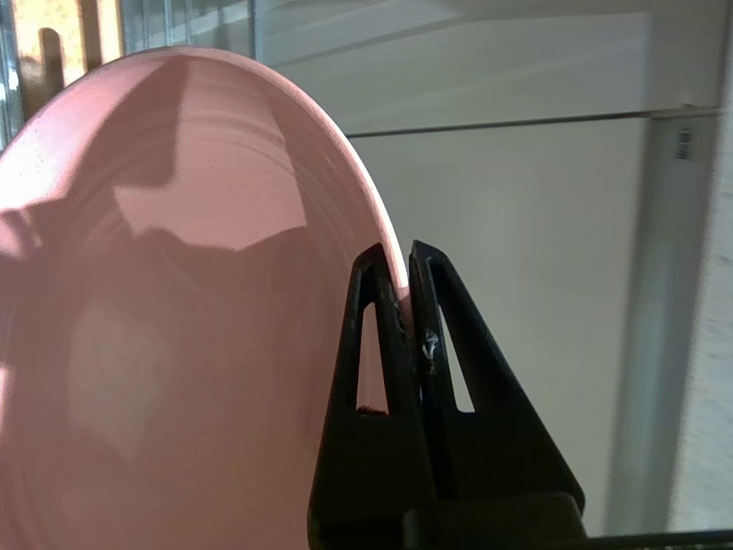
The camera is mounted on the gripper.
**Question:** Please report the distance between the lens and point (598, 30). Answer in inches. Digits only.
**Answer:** 10.4

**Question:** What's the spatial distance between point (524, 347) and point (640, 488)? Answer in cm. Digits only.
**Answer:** 10.5

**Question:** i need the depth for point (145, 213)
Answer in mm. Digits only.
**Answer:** 183

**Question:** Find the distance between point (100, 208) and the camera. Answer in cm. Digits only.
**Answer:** 18.6

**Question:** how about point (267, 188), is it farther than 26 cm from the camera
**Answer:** no

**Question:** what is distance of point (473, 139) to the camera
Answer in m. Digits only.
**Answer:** 0.326

